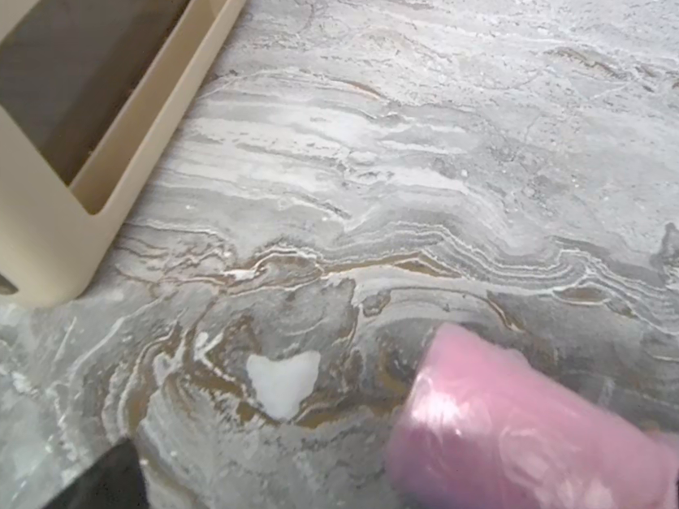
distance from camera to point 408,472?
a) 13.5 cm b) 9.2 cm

a

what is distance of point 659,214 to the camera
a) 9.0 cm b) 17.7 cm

b

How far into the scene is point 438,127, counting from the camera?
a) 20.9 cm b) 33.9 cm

a

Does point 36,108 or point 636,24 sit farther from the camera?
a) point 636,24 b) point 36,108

a

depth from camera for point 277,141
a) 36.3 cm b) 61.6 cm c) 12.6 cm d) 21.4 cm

d

